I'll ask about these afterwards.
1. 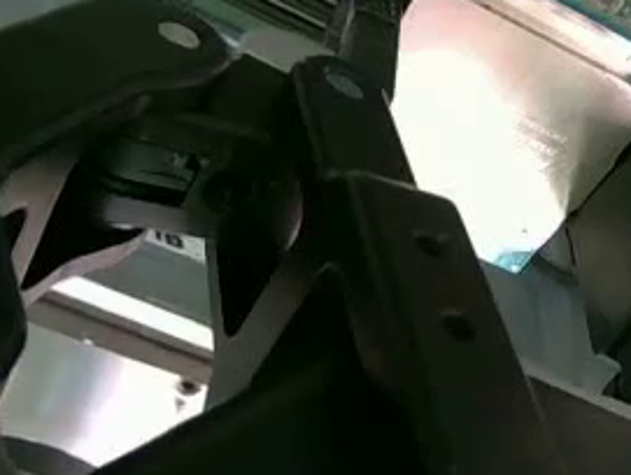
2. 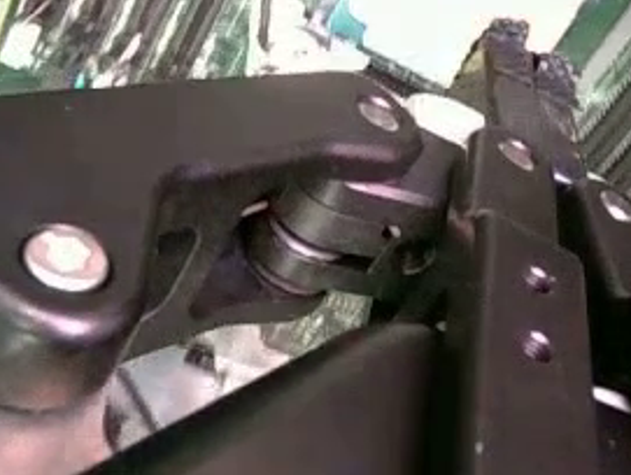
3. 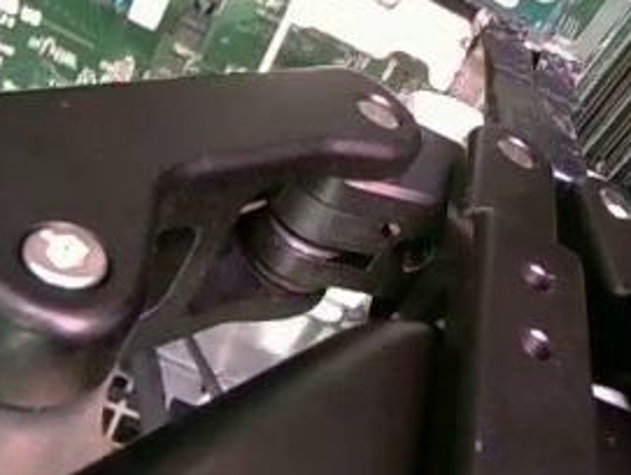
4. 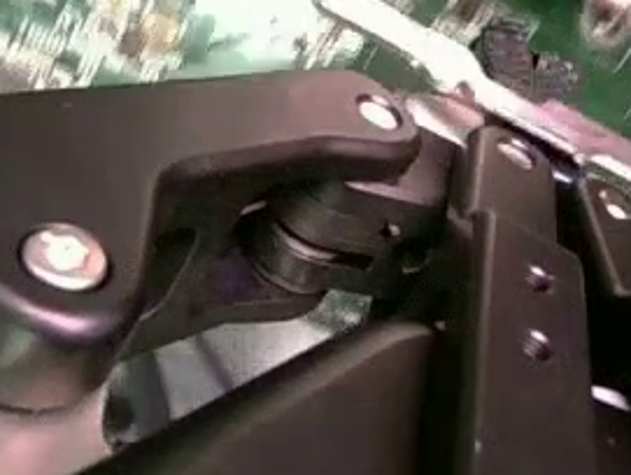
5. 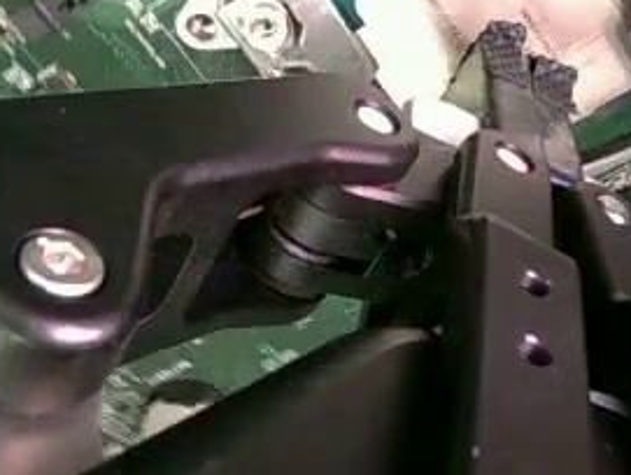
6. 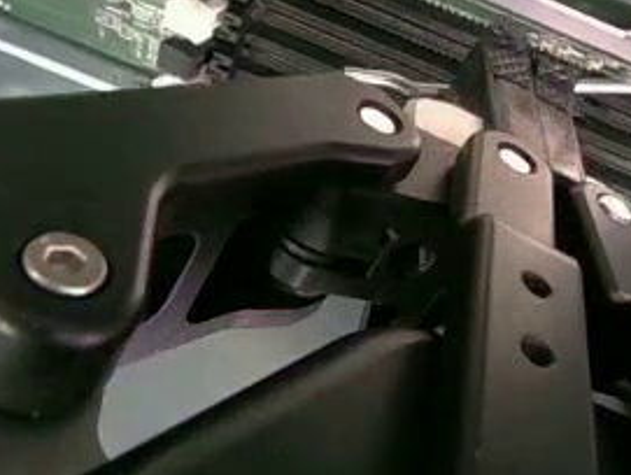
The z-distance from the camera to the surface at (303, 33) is 18.3 cm.
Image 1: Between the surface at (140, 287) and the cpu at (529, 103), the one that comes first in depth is the cpu at (529, 103).
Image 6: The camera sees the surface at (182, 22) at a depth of 17.4 cm.
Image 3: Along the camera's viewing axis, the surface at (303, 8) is 21.6 cm out.
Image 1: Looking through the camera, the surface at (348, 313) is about 8.3 cm away.
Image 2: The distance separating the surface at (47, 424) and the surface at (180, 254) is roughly 3.1 cm.
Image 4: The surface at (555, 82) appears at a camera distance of 15.0 cm.
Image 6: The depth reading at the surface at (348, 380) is 8.1 cm.
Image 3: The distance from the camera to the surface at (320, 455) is 7.2 cm.
